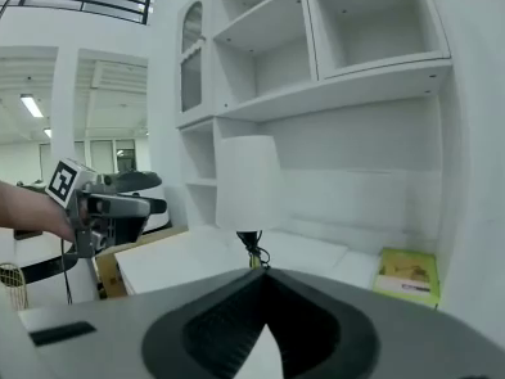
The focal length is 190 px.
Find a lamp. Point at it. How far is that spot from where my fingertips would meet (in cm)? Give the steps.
Where the fingertips would meet: pixel (265, 265), depth ≈ 10.7 cm
Lamp: pixel (244, 179), depth ≈ 34.4 cm
Ahead = object depth − fingertip depth = 34.4 − 10.7 = 23.7 cm
Right of the fingertips ≈ -5.1 cm
Down from the fingertips ≈ -4.5 cm
Distance = √(ahead² + right² + down²) = √(23.7² + (-5.1)² + (-4.5)²) = 24.7 cm
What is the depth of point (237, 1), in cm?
70.9
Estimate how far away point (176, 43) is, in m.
0.797
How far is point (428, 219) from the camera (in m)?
0.503
